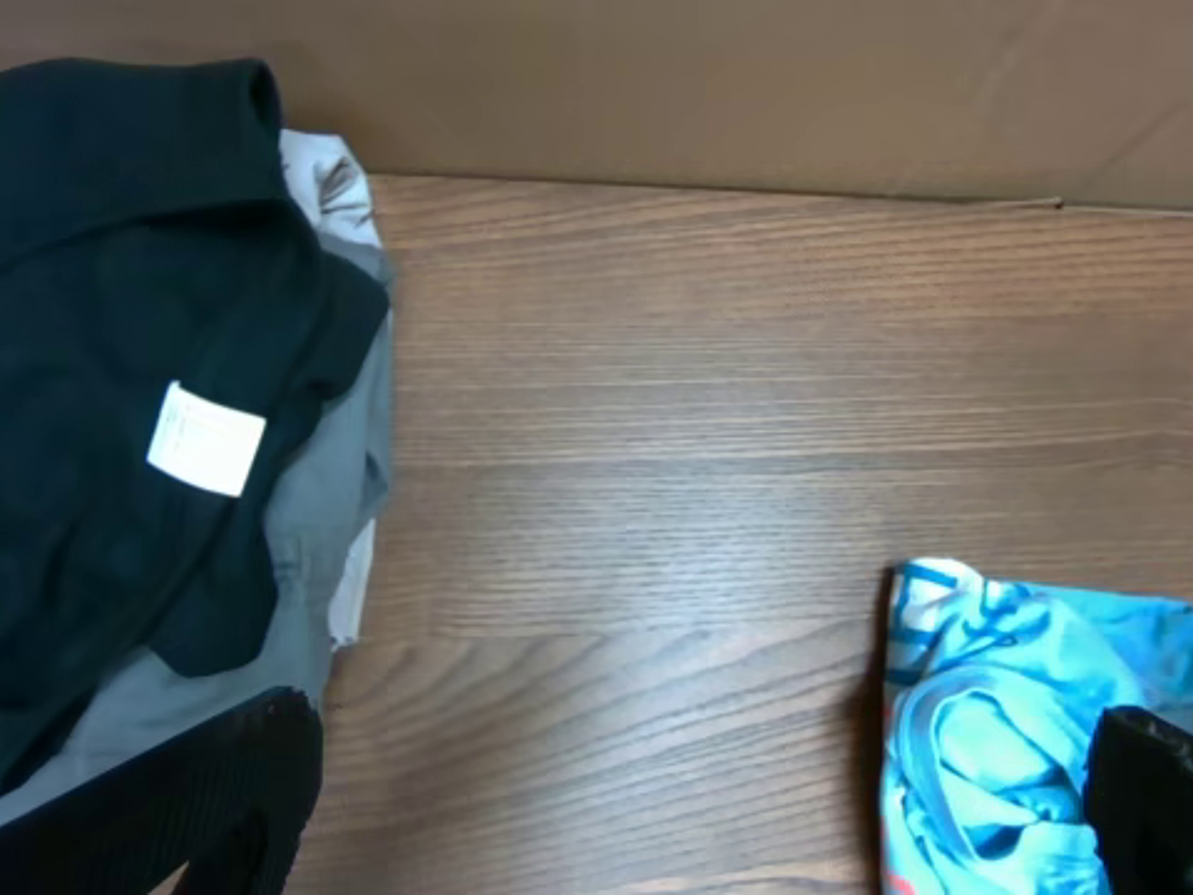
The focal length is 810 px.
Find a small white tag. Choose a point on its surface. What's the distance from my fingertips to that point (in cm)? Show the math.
Where the fingertips would meet: pixel (700, 735), depth ≈ 9.5 cm
Small white tag: pixel (205, 433), depth ≈ 24.7 cm
Ahead = object depth - fingertip depth = 24.7 - 9.5 = 15.2 cm
Right of the fingertips ≈ -15.4 cm
Down from the fingertips ≈ -3.8 cm
Straight-line distance = √(ahead² + right² + down²) = √(15.2² + (-15.4)² + (-3.8)²) = 22.0 cm
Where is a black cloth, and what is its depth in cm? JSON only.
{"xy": [123, 272], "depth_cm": 25.4}
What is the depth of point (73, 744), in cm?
29.1
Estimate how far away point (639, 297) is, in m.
0.459
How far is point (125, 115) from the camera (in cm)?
26.8
